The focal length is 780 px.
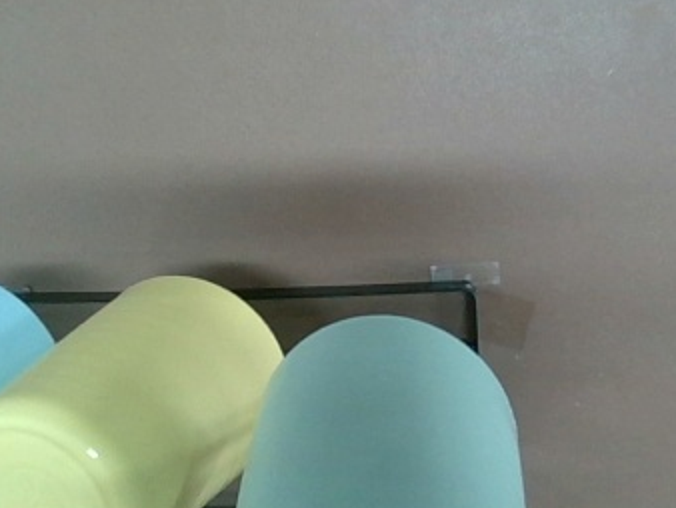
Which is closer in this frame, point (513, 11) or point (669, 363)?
point (513, 11)

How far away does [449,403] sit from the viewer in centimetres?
17.3

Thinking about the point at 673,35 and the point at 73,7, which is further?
the point at 73,7

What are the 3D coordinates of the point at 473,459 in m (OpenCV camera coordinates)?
(0.028, 0.043, 0.156)

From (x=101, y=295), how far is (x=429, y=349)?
0.21m

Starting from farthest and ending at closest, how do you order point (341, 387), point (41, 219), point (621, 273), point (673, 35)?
point (41, 219) → point (621, 273) → point (673, 35) → point (341, 387)

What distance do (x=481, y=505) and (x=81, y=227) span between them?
0.26 metres

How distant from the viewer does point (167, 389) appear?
0.715 feet

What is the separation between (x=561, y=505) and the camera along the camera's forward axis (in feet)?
1.17

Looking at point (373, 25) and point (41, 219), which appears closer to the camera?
point (373, 25)

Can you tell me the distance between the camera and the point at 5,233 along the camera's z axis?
365 millimetres

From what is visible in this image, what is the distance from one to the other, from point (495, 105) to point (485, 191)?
3.6cm

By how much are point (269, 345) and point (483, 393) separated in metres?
0.09

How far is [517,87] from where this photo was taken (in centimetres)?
32.1

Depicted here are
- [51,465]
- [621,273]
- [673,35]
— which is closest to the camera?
[51,465]

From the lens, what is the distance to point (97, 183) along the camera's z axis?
35.4cm

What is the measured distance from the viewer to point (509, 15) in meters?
0.32

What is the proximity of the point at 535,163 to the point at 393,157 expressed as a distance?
0.06 m

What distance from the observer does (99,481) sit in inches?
7.69

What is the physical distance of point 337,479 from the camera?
5.72 inches

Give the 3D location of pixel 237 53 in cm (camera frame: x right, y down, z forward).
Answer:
(-4.1, -8.3, 33.4)

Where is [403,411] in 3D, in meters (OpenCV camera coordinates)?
(0.014, 0.034, 0.165)

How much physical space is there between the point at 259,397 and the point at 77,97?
0.17m
